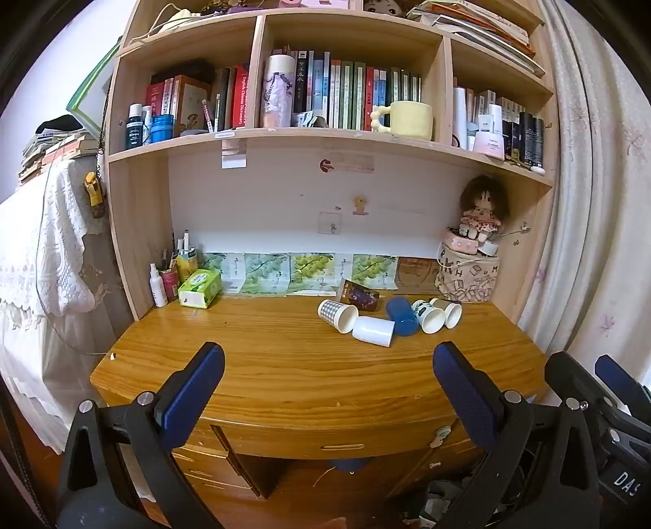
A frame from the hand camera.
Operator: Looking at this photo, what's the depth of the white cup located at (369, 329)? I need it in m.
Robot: approximately 0.541m
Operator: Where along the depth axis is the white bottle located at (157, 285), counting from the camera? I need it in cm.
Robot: approximately 61.2cm
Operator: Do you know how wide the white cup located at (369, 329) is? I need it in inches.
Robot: approximately 2.3in
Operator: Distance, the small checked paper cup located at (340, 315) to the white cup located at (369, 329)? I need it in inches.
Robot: approximately 3.0in
